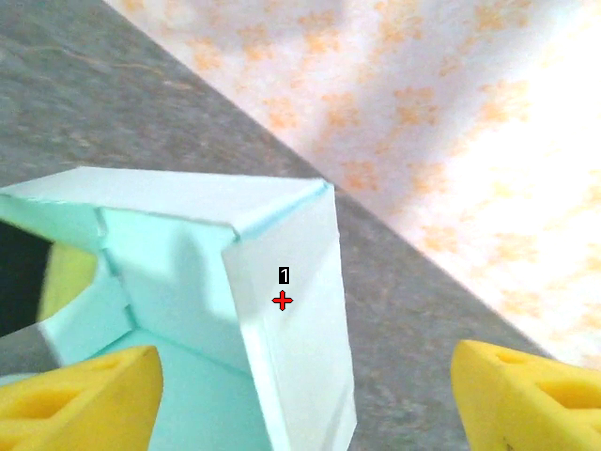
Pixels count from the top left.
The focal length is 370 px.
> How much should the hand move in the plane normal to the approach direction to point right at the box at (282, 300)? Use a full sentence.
The in-plane displacement between the gripper axis and the box at (282, 300) amounts to 0.6 cm left and 1.3 cm up.
